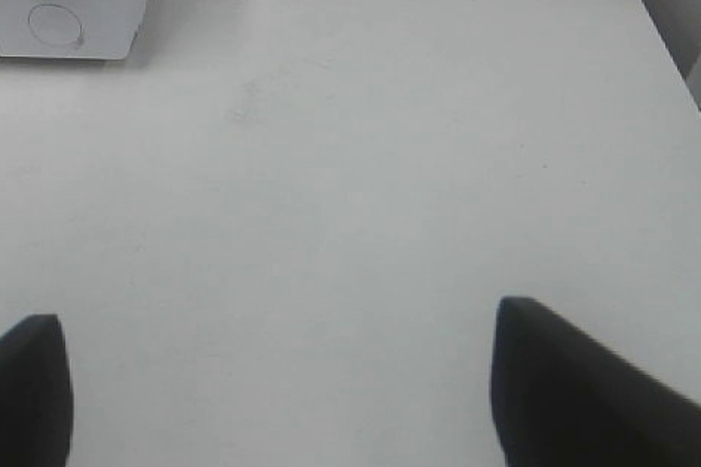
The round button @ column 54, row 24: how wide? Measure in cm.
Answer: 3.5 cm
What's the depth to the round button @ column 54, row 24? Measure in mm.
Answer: 506 mm
